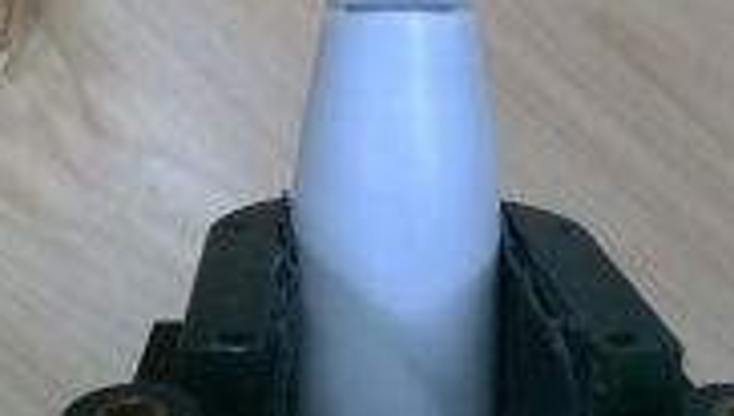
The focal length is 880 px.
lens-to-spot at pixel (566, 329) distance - 8 centimetres
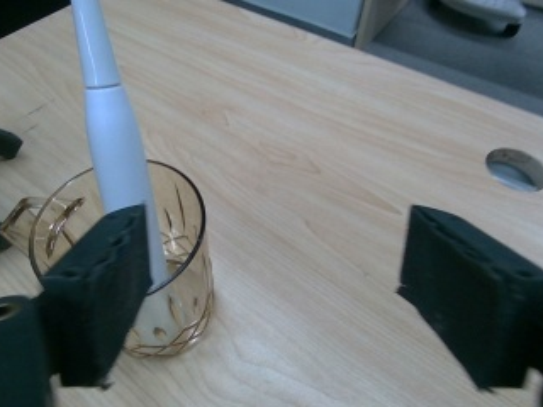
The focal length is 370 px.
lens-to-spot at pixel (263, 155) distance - 32 centimetres
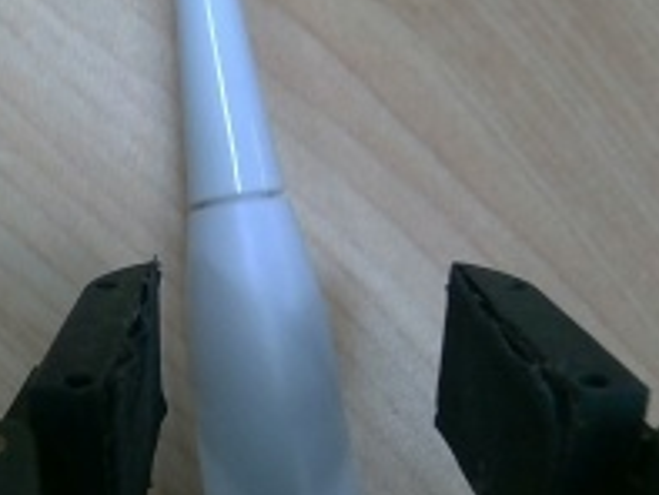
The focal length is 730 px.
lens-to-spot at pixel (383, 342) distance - 14 centimetres
